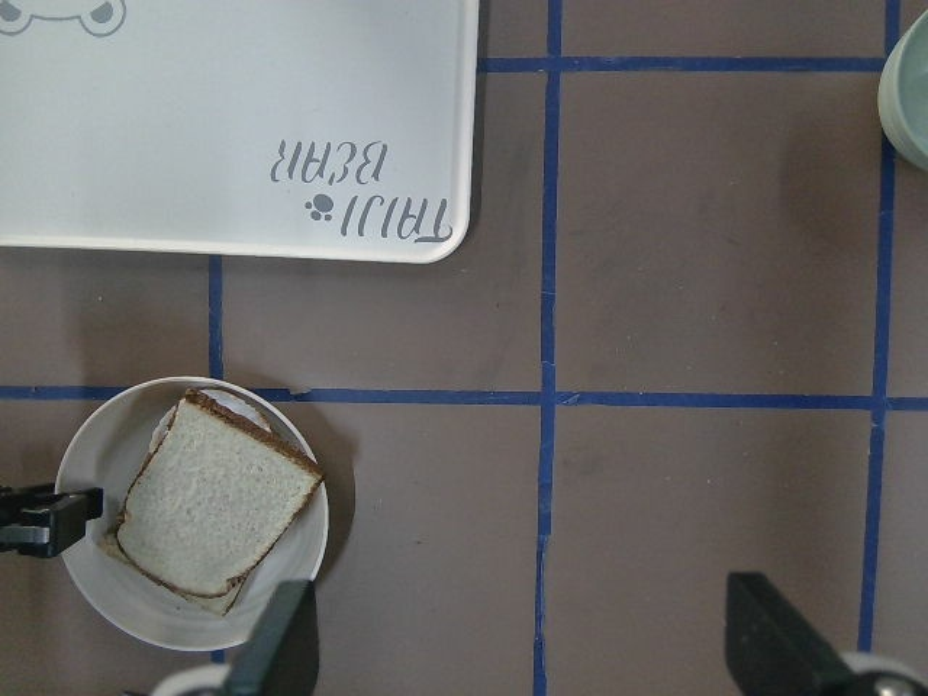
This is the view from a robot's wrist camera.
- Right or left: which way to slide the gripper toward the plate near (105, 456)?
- left
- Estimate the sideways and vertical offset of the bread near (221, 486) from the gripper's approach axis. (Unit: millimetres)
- 180 mm left / 69 mm down
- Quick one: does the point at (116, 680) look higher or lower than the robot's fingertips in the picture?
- lower
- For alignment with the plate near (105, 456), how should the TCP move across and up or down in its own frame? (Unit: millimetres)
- 279 mm left / 59 mm down
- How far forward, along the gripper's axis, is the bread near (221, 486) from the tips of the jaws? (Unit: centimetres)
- 29.3 cm
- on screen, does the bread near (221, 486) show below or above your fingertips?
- above
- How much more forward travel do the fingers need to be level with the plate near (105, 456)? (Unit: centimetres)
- 33.0 cm
